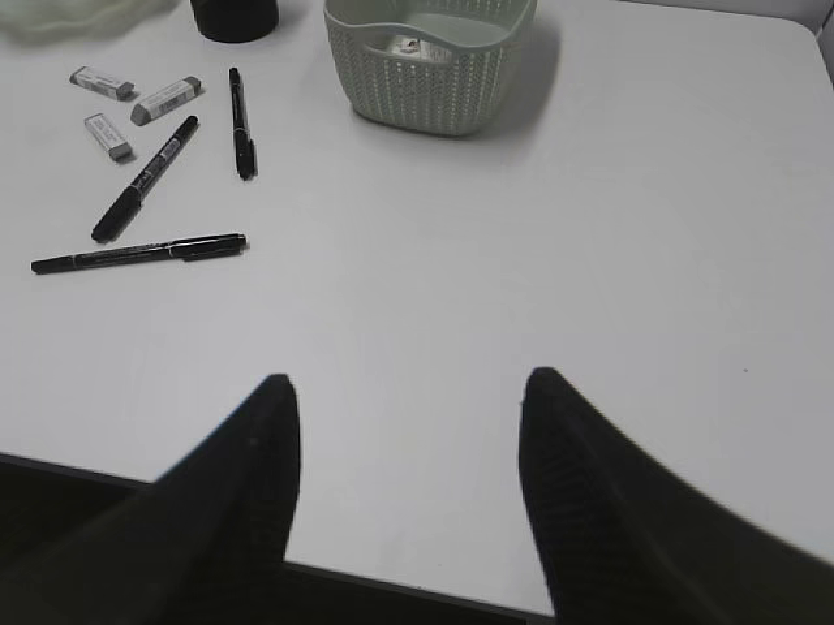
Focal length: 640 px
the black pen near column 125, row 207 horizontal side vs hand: Left
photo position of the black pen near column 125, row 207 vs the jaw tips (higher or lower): Higher
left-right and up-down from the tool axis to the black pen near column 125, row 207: Left by 19.7 centimeters and down by 6.3 centimeters
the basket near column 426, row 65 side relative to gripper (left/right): Right
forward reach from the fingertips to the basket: 38.4 centimeters
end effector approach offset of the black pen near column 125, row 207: 34.4 centimeters
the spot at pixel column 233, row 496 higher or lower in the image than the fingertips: Lower
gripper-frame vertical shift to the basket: Up by 2.8 centimeters
